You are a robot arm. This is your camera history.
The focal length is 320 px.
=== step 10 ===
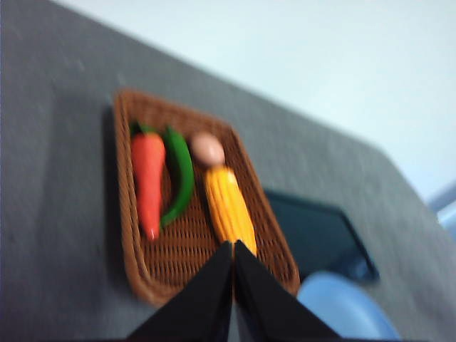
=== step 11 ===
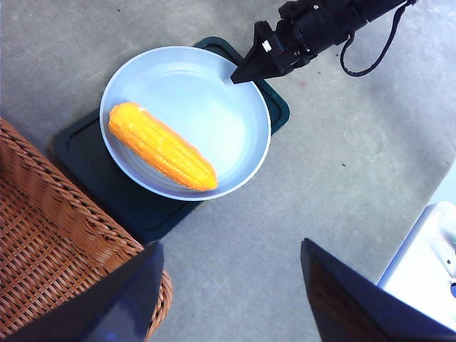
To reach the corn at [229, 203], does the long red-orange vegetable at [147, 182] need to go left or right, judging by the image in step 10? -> right
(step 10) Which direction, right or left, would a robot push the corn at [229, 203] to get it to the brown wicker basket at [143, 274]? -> left
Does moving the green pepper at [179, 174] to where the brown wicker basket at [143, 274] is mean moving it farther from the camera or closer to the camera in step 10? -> closer
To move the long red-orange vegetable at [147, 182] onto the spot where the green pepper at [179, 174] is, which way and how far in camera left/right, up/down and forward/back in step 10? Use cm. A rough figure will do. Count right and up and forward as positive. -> (3, 1, 5)
